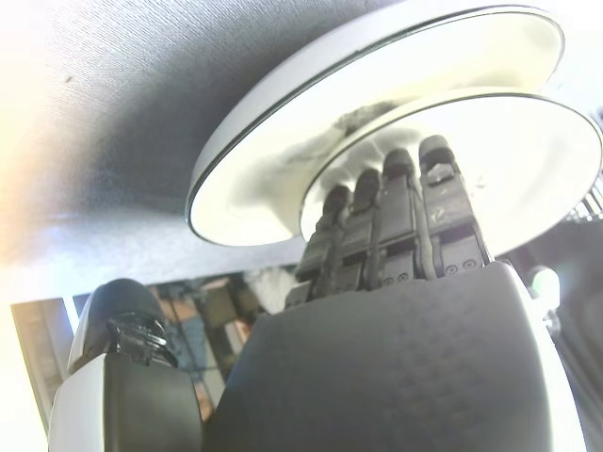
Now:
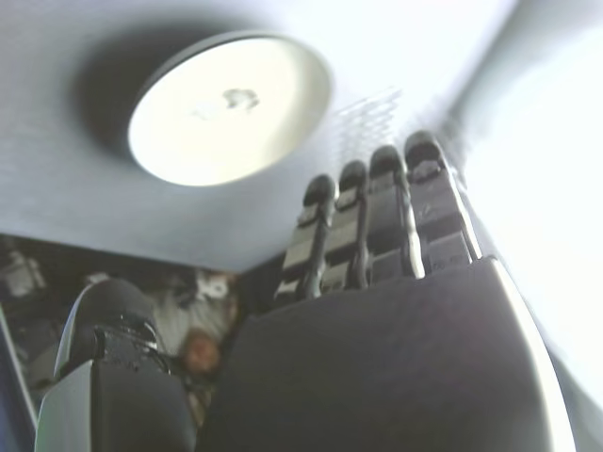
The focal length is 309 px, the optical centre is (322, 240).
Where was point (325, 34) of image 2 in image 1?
out of view
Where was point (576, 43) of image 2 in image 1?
out of view
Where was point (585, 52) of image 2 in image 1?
out of view
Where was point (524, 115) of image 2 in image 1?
out of view
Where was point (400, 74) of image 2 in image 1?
out of view
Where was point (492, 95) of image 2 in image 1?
out of view
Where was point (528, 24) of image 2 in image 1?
out of view
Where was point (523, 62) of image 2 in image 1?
out of view
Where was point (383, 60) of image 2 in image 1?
out of view
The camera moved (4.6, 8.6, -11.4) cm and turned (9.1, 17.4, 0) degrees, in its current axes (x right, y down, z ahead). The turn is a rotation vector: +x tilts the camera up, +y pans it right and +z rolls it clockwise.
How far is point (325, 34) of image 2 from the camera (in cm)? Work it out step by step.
Match in image 1: out of view, so can't triangulate
Depth ~ 26.9 cm
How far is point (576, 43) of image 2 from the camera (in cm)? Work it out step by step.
Match in image 1: out of view, so can't triangulate
Depth ~ 38.3 cm
